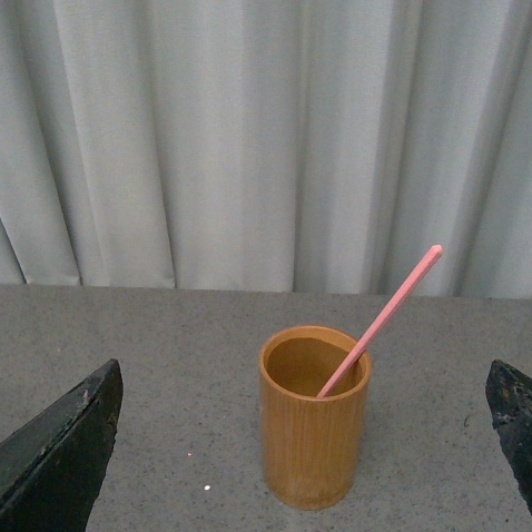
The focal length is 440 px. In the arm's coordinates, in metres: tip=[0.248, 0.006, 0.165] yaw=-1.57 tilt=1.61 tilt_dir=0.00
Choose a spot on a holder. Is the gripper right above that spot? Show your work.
Holder: at (314, 417)
Where the gripper would land: below the image
Error right in the image ≈ 0.024 m
Error up in the image ≈ 0.143 m
Image right, in the arm's axes = (cos(yaw), sin(yaw)) = (cos(-1.57), sin(-1.57)) = (0.001, -1.000)
Image up, in the arm's axes = (-sin(yaw), cos(yaw)) = (1.000, 0.001)
Move = error right × image right + error up × image up = 0.024 × (0.001, -1.000) + 0.143 × (1.000, 0.001) = (0.143, -0.024) m
Goal = tip + move = (0.248, 0.006) + (0.143, -0.024) = (0.391, -0.018) m
Length of the move = √(0.143² + (-0.024)²) = 0.145 m
Lined up (within 0.02 m)? 0.145 ≥ 0.02, so no
